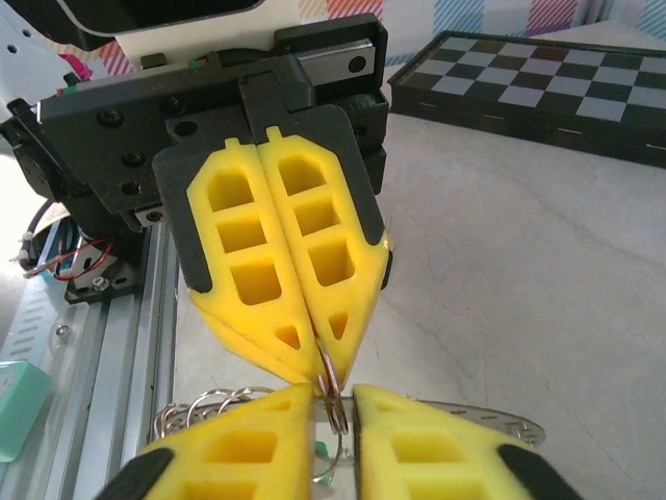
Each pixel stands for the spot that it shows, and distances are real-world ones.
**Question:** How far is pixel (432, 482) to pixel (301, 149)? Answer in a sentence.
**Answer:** Taking depth into account, pixel (432, 482) and pixel (301, 149) are 0.080 meters apart.

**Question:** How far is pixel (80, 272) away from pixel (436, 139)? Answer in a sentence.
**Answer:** The direct distance between pixel (80, 272) and pixel (436, 139) works out to 0.406 meters.

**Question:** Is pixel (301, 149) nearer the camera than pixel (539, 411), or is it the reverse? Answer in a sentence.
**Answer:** Checking pixel (301, 149) against pixel (539, 411), the one with less depth is pixel (301, 149).

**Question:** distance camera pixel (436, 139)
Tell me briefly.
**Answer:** The distance from the camera to pixel (436, 139) is 0.485 meters.

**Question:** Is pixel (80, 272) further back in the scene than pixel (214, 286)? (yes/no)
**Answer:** Yes

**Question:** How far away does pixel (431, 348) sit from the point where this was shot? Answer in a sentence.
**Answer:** Relative to the camera, pixel (431, 348) sits at a depth of 0.300 meters.

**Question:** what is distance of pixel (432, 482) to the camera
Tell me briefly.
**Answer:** The depth of pixel (432, 482) is 0.057 meters.

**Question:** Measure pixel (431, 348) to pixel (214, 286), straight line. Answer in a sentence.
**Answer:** Taking depth into account, pixel (431, 348) and pixel (214, 286) are 0.236 meters apart.

